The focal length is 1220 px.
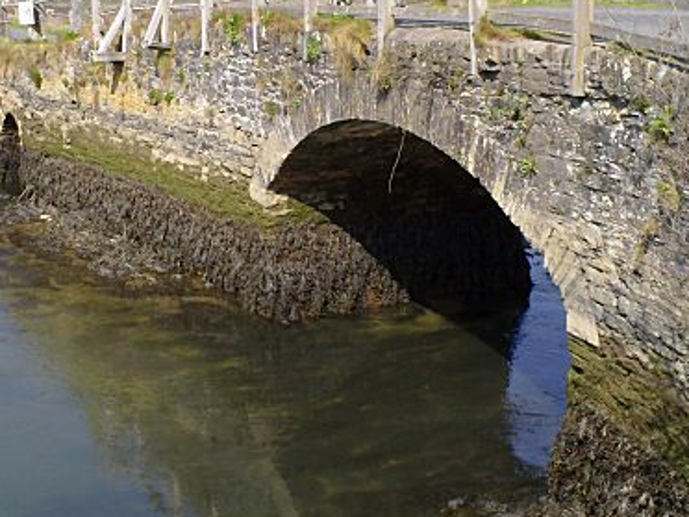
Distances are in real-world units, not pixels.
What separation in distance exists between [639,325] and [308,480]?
130 inches

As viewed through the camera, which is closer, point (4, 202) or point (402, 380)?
point (402, 380)

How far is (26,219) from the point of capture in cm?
1881

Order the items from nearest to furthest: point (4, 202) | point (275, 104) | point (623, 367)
point (623, 367), point (275, 104), point (4, 202)

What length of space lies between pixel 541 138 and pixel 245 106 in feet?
18.7

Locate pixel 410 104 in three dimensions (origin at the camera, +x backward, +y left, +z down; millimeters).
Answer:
(-11329, -609, -1430)

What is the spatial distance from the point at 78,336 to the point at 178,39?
4491 mm

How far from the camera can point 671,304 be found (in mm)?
8458

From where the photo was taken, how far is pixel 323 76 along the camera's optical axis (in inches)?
510

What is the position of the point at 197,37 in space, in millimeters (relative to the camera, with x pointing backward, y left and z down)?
(-15684, 1923, -2884)

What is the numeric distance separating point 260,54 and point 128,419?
4759 millimetres

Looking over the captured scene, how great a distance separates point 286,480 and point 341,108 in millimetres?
3964

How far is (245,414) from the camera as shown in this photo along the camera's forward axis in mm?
12094

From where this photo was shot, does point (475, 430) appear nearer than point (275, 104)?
Yes

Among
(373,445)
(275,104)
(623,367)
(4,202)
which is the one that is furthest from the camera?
(4,202)

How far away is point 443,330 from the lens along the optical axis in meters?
14.1

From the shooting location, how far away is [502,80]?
10.1 m

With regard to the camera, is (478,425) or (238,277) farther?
(238,277)

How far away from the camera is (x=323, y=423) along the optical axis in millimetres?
11845

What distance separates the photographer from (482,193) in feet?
49.6

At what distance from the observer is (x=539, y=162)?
978cm

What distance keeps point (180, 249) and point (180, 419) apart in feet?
14.8

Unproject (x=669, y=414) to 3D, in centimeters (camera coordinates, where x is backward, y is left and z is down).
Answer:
(-867, -221, 105)
